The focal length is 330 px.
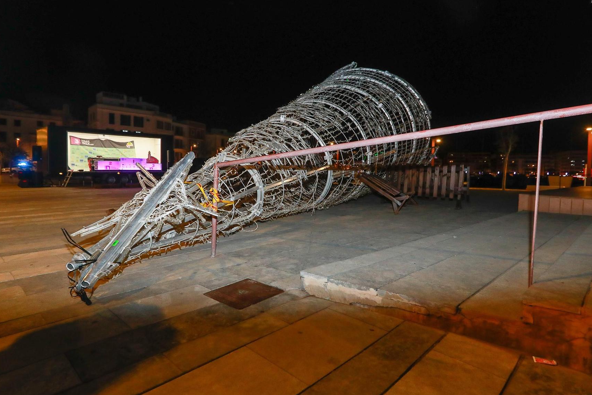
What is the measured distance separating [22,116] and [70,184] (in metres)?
40.3

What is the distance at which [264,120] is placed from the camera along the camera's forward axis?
26.4 ft

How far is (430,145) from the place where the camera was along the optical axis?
521 inches

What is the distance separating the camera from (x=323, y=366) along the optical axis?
2.57 metres

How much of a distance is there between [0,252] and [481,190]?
2225 cm

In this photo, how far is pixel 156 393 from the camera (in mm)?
2265

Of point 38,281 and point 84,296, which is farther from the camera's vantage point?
point 38,281

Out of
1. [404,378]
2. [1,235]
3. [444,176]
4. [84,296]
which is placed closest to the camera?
[404,378]

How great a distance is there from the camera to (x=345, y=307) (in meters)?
3.64

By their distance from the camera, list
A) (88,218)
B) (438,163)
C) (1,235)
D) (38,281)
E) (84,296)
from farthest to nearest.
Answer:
(438,163), (88,218), (1,235), (38,281), (84,296)

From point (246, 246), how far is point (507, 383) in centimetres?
467

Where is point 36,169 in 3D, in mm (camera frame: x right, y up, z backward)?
(-18827, 2056, -23887)

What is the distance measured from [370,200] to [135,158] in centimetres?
2073

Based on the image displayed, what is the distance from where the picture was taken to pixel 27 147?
51672 millimetres

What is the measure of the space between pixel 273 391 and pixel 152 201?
305 cm

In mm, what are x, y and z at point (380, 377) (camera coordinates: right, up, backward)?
(616, -1313, -2449)

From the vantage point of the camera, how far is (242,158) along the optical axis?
239 inches

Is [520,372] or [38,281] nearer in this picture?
[520,372]

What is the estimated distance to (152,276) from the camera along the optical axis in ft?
15.3

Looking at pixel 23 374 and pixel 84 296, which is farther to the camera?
pixel 84 296

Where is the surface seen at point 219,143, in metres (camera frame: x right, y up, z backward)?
(-14.45, 10.09, -62.53)

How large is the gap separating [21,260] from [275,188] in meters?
4.56

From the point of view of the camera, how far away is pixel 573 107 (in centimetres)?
263
